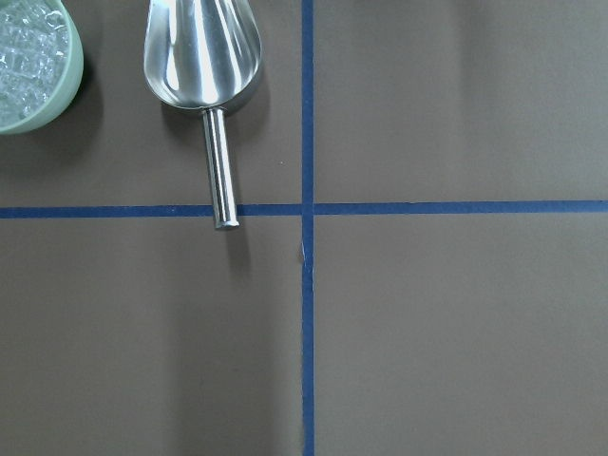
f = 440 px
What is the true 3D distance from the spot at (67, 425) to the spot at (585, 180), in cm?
49.4
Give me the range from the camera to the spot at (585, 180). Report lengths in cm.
37.1
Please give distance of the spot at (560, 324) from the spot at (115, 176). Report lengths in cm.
40.3
